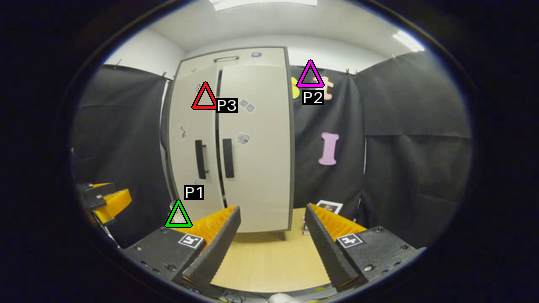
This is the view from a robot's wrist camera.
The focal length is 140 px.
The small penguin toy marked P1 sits 58.0 cm from the camera.
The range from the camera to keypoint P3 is 41.5 cm.
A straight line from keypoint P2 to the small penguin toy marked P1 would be 165.1 cm long.
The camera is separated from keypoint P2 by 102.6 cm.
